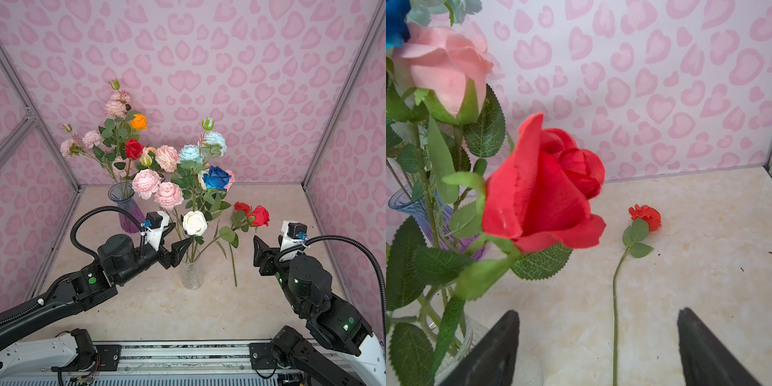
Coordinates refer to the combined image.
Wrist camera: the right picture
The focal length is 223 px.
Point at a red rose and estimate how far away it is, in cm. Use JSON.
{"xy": [644, 217], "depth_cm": 50.5}
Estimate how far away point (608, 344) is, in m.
0.388
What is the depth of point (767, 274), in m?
0.412
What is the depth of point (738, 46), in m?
0.489
